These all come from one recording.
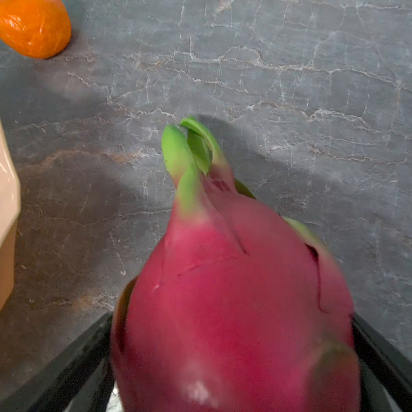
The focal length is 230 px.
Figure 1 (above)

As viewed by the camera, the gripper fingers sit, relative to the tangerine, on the right.
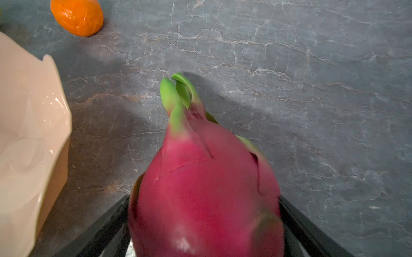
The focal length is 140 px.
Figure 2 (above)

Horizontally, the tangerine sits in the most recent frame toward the left.
